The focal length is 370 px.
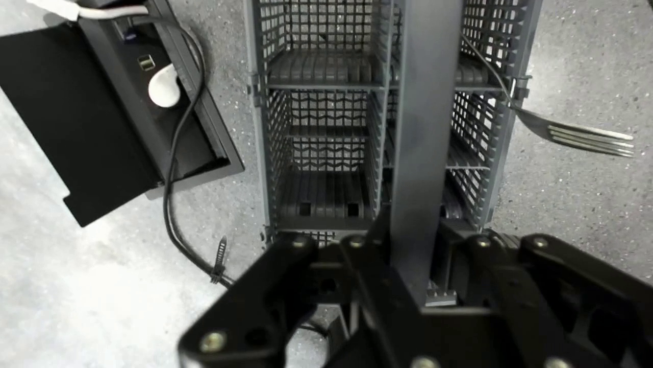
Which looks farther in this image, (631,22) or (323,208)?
(631,22)

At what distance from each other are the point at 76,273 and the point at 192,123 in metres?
0.298

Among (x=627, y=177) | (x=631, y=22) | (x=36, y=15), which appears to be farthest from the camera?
(x=627, y=177)

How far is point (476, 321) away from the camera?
9.3cm

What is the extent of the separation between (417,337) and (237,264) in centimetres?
46.5

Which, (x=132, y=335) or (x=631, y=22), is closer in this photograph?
(x=631, y=22)

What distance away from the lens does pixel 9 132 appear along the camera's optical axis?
1.482 ft

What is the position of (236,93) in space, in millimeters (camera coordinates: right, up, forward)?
(-103, 102, 415)

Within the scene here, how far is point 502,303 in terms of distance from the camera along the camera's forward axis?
93 mm

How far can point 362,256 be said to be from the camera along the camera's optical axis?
118 millimetres

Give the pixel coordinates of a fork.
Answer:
(575,133)

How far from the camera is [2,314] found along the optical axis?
22.78 inches

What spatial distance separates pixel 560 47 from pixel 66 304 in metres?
0.724

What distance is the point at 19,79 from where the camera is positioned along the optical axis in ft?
1.186

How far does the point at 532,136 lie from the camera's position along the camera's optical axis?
0.412 m

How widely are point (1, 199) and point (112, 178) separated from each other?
19.8 centimetres

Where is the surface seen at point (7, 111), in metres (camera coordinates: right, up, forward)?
(-0.380, 0.087, 0.443)

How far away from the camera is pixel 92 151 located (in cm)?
41.1
